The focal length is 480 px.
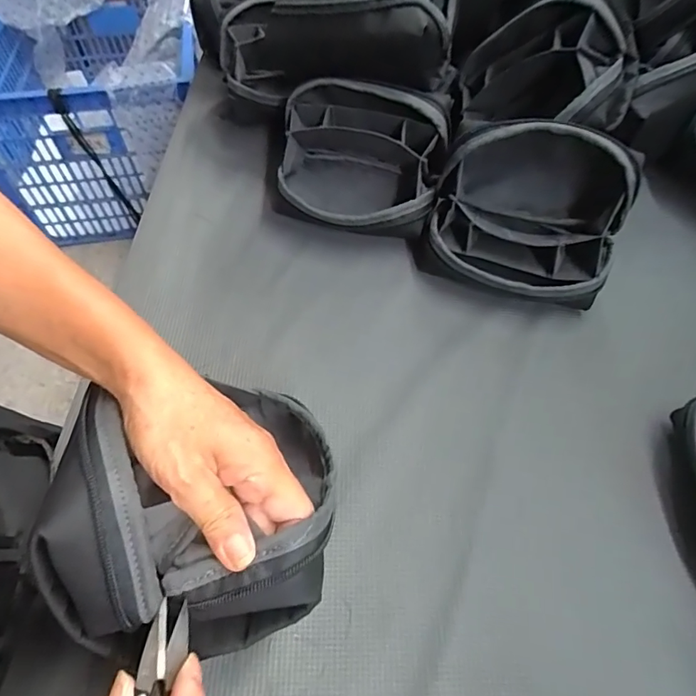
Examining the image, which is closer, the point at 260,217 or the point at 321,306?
the point at 321,306

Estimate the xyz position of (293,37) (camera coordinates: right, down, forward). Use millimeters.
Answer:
(-55, -317, 489)

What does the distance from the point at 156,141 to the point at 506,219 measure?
1.323 metres

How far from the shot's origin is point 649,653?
0.297 m

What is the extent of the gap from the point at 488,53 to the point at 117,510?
555 mm

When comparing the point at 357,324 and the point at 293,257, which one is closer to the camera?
the point at 357,324

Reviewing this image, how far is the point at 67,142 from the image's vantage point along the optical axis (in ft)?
4.809

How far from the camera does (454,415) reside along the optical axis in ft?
1.284

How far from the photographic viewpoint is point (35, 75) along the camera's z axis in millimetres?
2061

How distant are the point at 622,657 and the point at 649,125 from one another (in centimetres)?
48.2

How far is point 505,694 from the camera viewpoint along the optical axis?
11.36 inches

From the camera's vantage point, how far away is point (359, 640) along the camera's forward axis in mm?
305

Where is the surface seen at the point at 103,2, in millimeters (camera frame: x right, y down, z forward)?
(-1107, -1564, 2164)

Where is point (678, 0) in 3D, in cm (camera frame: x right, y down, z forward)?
(37.8, -39.8, 54.8)

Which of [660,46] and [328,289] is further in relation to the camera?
[660,46]

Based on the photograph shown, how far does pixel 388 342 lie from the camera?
0.430 metres

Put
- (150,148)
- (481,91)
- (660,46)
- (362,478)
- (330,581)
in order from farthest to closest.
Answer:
(150,148) → (660,46) → (481,91) → (362,478) → (330,581)

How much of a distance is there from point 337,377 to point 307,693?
0.222 meters

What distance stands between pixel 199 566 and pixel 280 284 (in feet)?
0.972

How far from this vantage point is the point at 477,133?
0.411 metres

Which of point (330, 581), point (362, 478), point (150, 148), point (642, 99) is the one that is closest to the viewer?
point (330, 581)

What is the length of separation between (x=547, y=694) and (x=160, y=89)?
1.572 m

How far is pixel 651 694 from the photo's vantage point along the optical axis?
0.284 metres
